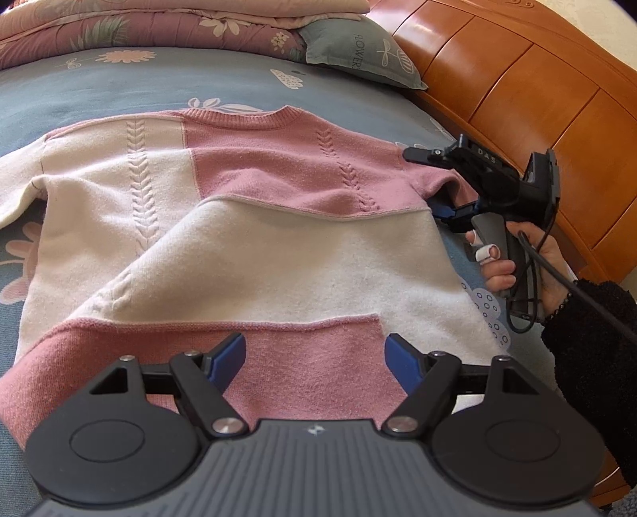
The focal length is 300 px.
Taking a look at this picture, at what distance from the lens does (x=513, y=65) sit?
58.3 cm

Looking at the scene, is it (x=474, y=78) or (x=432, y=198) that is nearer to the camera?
(x=432, y=198)

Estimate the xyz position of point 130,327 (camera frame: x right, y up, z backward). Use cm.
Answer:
(-9.3, -3.0, -12.7)

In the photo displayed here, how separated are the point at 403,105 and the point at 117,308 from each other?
93.6cm

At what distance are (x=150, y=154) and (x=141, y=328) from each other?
204 mm

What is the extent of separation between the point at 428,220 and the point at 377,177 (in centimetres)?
9.2

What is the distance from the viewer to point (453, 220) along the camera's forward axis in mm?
357

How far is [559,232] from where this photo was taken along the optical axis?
564 mm

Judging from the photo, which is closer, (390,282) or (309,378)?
(309,378)

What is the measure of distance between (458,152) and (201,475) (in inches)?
11.25

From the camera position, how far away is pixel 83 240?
17.2 cm

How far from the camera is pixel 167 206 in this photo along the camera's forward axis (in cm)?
22.7

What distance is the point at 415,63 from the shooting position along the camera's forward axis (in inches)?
33.61

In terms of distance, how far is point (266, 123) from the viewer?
0.356 metres

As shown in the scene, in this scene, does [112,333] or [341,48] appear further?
[341,48]

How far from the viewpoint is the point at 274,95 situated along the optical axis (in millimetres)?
476

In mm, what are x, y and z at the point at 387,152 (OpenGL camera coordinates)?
(108, 175, -412)

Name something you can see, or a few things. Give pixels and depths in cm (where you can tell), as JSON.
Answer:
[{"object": "grey-green pillow", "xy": [358, 52], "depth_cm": 69.5}, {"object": "wooden headboard", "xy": [517, 80], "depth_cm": 58.4}, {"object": "folded flowered quilt", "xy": [159, 28]}, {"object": "blue flowered bedsheet", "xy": [119, 83], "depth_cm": 35.2}]
